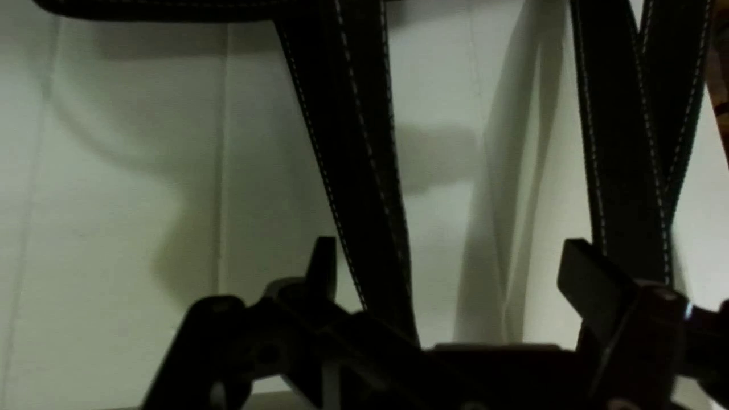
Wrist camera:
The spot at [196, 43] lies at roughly 236 mm from the camera.
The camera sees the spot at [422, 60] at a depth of 277 mm.
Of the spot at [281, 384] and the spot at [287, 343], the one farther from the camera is the spot at [281, 384].
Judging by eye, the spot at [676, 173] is 192 mm from the camera.
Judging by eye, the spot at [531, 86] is 292 mm from the camera.
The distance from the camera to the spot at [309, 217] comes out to 231 mm.
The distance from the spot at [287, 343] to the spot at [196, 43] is 193 mm.
